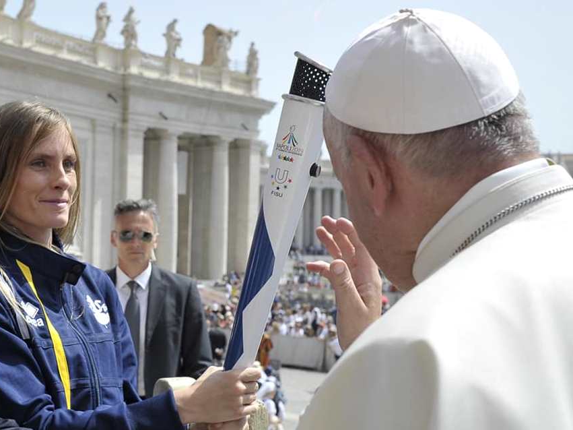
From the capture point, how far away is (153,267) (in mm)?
5880

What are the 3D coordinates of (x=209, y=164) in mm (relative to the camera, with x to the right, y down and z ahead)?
(-4548, -2973, 44252)

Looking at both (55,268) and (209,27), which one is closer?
(55,268)

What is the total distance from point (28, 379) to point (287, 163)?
1118mm

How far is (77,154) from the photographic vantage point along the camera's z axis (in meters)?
3.05

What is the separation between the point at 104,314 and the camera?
9.62ft

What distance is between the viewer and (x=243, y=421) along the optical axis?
8.67 ft

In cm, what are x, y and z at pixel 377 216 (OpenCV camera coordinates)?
(19, 0, 154)

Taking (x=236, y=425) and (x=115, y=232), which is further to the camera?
(x=115, y=232)

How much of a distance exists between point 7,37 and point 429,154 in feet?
113

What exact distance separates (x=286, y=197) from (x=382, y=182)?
3.71 ft

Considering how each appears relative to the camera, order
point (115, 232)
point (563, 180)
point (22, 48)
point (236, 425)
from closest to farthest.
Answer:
1. point (563, 180)
2. point (236, 425)
3. point (115, 232)
4. point (22, 48)

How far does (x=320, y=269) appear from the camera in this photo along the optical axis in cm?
265

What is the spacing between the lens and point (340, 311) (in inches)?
98.6

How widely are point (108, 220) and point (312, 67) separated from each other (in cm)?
3613

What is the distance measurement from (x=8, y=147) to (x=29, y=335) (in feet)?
2.38

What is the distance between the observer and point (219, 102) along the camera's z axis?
42.9 m

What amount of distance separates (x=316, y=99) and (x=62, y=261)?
1.11 m

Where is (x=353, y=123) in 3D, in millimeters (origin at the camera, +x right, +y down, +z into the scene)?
(136, -188, 1528)

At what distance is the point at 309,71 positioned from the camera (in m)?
2.51

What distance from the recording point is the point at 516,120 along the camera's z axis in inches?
59.1

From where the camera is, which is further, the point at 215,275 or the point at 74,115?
the point at 215,275

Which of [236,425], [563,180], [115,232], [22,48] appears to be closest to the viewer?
[563,180]
